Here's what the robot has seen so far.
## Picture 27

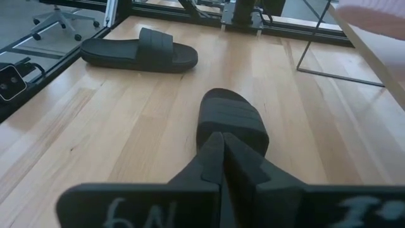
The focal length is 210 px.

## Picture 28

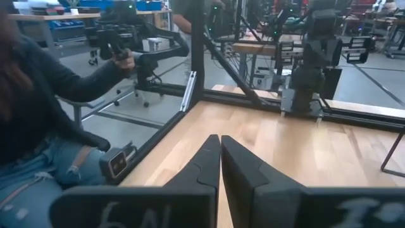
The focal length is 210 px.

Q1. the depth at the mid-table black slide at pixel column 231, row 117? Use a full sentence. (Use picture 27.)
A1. The z-distance from the camera to the mid-table black slide at pixel column 231, row 117 is 260 mm.

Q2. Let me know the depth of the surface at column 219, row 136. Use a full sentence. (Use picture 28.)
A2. Measured from the camera, the surface at column 219, row 136 is 561 mm away.

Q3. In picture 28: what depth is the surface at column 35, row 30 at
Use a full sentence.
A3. The distance between the lens and the surface at column 35, row 30 is 3093 mm.

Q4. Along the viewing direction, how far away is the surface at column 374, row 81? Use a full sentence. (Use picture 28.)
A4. The camera is separated from the surface at column 374, row 81 by 3269 mm.

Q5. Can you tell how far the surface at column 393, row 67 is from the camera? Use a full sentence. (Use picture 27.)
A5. The z-distance from the camera to the surface at column 393, row 67 is 205 mm.

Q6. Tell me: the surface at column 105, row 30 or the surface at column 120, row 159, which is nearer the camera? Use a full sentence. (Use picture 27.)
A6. From the camera's viewpoint, the closer of the surface at column 105, row 30 and the surface at column 120, row 159 is the surface at column 120, row 159.

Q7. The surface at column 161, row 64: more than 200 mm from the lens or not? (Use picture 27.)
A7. yes

